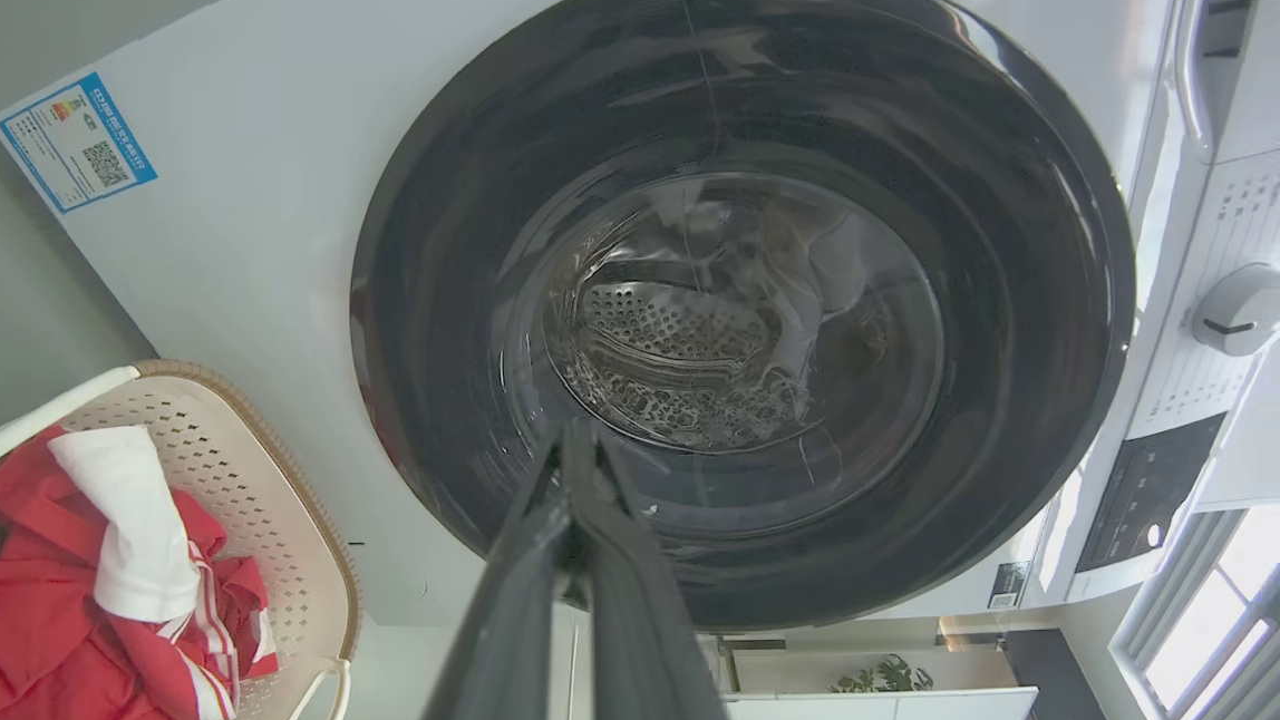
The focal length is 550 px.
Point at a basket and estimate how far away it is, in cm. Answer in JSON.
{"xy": [226, 461], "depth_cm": 42.4}
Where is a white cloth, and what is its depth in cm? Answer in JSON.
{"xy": [147, 575], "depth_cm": 34.6}
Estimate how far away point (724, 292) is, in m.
0.39
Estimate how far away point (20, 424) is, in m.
0.26
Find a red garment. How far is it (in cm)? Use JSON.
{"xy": [58, 673], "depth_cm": 32.8}
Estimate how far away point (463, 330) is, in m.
0.38
